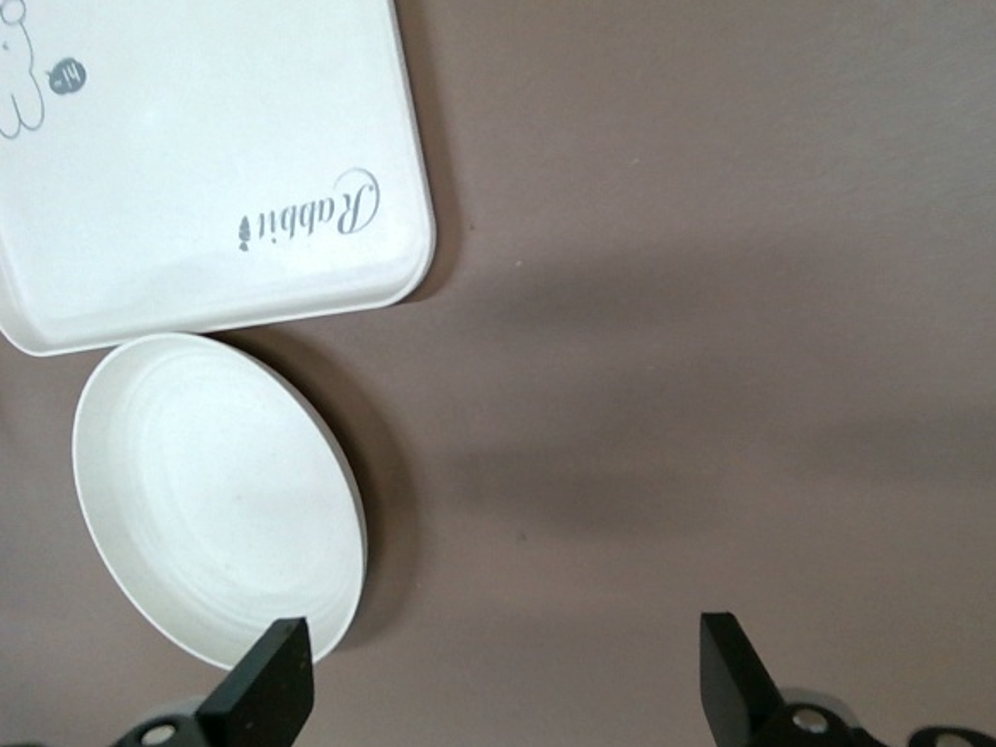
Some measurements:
Input: Is the plate at (212, 503) less or more of a hazard to an arm working on the left side of the view than to one on the right?
Output: more
Input: Turned upside down by a half turn, would the image show the plate at (212, 503) in its right half?
Output: yes
Input: If the camera were level and pointing due south, would the tray at (188, 145) be toward the east or west?
Output: east
Input: In a left-to-right mirrored copy of this picture, which half holds the part of the tray at (188, 145): left or right?
Output: right
